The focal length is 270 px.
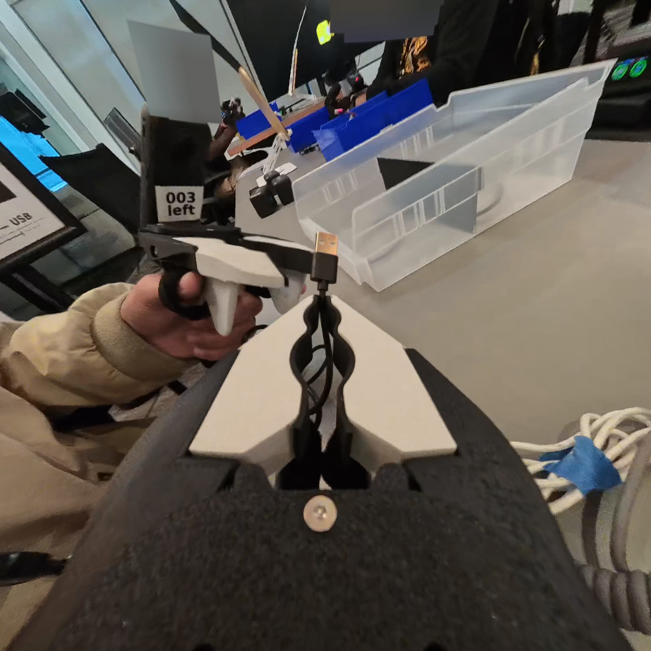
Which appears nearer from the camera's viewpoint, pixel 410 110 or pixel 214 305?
pixel 214 305

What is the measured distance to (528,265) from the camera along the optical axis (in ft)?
0.835

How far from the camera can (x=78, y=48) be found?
3.428 meters

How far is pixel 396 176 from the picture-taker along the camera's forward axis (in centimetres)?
39.4

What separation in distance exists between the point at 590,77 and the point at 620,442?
34.5 centimetres

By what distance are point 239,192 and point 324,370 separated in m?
1.176

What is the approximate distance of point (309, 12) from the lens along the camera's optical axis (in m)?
2.684

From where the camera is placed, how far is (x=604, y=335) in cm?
18.5

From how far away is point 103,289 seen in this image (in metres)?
0.273

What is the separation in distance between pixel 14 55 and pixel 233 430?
226.31 inches

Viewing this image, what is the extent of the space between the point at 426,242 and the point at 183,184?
9.27 inches

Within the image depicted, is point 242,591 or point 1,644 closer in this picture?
point 242,591

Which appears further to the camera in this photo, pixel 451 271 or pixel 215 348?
pixel 451 271

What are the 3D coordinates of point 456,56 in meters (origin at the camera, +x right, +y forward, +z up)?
(0.404, 0.845, 0.833)

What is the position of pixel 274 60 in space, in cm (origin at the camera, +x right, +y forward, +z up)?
(-53.1, 282.2, 273.4)

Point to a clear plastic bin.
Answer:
(458, 176)

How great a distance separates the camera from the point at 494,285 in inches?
9.97

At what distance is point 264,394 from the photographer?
78mm
